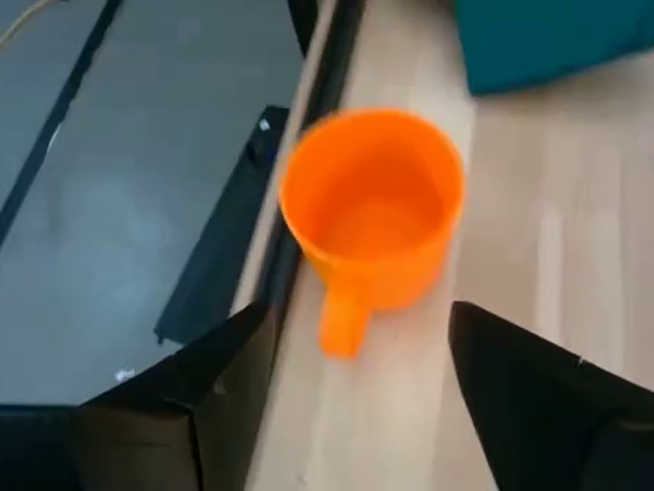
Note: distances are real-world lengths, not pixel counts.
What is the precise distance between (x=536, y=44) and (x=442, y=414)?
0.802 ft

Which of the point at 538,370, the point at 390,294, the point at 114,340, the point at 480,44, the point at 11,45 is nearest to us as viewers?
the point at 538,370

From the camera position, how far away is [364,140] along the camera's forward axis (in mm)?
228

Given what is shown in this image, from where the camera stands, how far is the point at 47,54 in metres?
1.70

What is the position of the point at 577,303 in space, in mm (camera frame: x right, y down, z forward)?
(141, 33, 252)

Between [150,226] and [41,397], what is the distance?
0.55 m

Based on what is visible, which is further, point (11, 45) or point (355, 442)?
point (11, 45)

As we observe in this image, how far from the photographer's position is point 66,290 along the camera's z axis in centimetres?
128.5

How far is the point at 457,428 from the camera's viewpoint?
235 mm

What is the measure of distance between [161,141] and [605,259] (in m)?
1.42

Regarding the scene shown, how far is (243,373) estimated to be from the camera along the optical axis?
79 millimetres

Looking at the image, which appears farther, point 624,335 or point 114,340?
point 114,340

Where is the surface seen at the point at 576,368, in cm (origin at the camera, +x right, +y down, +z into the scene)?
(4.1, 2.0, 7.3)

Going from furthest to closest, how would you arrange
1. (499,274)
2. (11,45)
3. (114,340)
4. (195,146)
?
(11,45), (195,146), (114,340), (499,274)

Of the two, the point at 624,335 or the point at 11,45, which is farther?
the point at 11,45

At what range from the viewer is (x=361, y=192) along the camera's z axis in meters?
0.27

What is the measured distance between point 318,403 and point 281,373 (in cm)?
2.8

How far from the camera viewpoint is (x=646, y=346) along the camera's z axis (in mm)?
238

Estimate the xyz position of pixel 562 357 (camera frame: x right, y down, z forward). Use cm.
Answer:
(4.1, 1.9, 7.7)

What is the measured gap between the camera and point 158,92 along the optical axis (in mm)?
1527

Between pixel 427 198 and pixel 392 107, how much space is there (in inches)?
3.86

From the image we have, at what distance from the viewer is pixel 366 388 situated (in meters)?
0.25

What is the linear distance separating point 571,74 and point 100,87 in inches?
66.42
